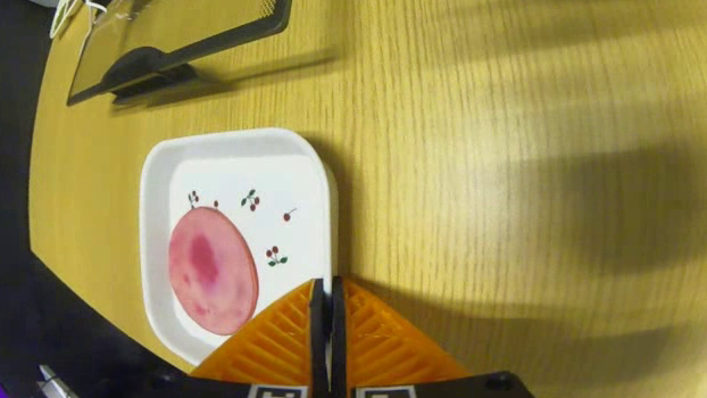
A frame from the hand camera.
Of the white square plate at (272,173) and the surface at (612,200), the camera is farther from the white square plate at (272,173).
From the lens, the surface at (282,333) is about four inches away.
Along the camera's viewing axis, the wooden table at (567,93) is five inches out.
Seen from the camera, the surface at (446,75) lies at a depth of five inches.
